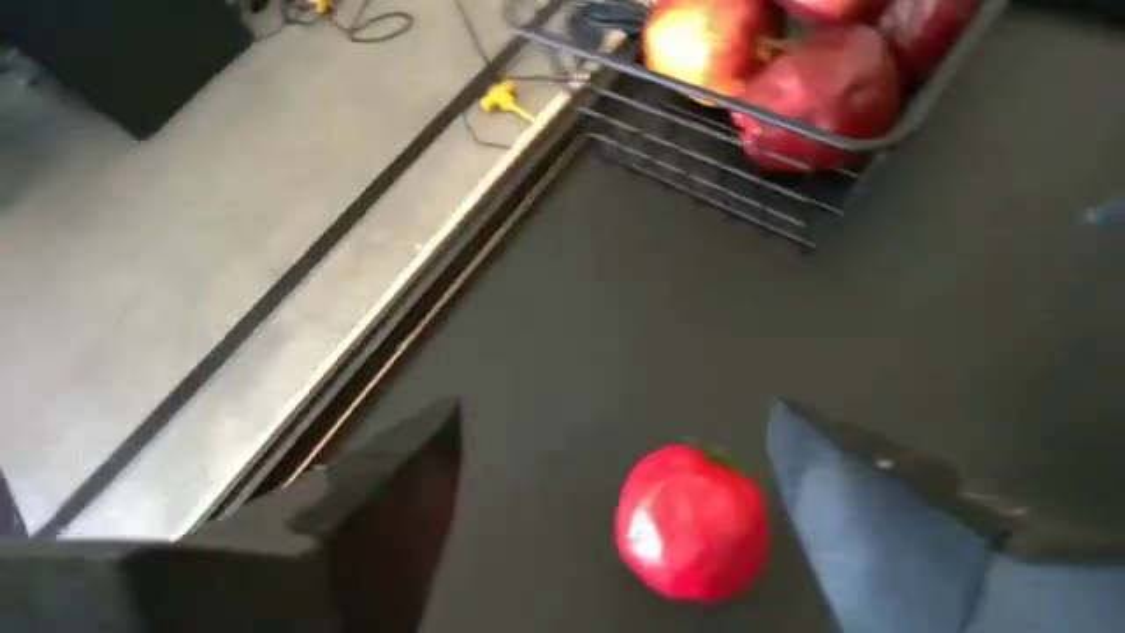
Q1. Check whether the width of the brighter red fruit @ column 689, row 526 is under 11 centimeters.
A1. yes

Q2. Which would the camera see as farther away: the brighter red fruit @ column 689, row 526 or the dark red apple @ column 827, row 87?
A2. the dark red apple

